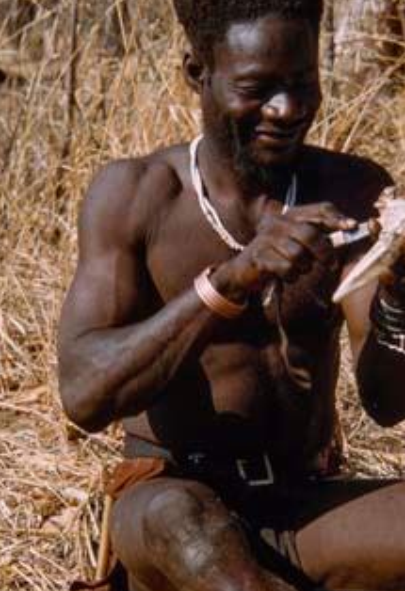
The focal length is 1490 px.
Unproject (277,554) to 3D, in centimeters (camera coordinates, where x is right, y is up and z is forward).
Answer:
(14, -48, 278)

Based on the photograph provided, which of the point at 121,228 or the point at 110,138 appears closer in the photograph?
the point at 121,228

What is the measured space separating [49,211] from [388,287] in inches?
93.3

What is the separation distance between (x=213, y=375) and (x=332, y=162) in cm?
49

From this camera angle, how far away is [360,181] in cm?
290

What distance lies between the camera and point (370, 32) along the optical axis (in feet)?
18.5

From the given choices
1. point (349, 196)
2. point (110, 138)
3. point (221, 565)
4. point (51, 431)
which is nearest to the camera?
point (221, 565)

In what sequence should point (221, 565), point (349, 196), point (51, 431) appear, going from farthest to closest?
point (51, 431) > point (349, 196) > point (221, 565)

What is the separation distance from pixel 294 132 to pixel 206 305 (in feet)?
1.24

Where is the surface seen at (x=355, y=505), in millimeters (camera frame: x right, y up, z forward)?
(279, -384, 2727)

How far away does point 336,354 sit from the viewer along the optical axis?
2936 millimetres

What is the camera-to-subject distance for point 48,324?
4.25 meters

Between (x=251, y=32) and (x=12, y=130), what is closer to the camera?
(x=251, y=32)

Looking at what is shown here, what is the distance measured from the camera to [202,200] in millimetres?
2806

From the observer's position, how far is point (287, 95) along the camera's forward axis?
2.62 meters

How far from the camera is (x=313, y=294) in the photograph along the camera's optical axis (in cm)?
280

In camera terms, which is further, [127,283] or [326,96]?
[326,96]

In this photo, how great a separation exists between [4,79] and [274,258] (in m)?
3.40

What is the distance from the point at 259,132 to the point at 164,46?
92.9 inches

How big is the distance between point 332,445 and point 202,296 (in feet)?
2.09

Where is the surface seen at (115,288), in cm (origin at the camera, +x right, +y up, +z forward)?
(-16, 1, 274)

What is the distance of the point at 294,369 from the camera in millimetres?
2758

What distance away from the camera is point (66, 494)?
345 cm
